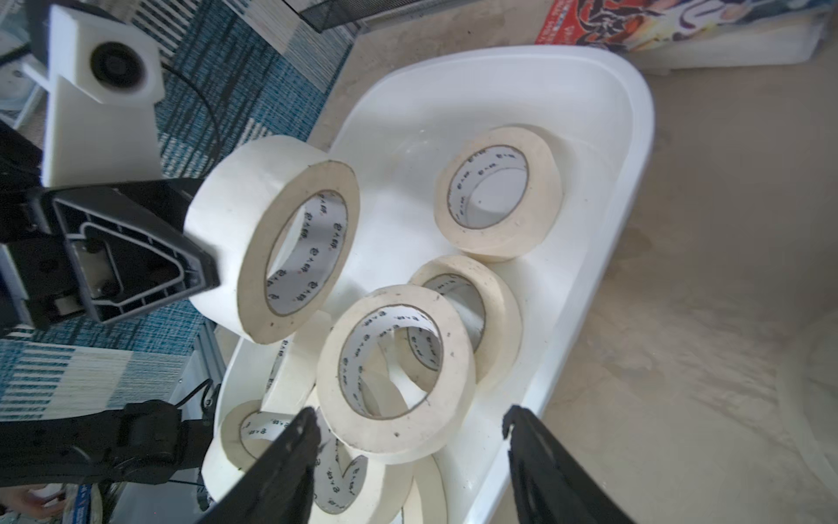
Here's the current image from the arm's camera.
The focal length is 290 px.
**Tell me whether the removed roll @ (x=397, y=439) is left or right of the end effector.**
Left

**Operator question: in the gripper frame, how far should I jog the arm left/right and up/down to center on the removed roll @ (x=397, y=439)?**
Left 0.011 m, down 0.088 m

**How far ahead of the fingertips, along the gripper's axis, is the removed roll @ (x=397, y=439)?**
0.055 m

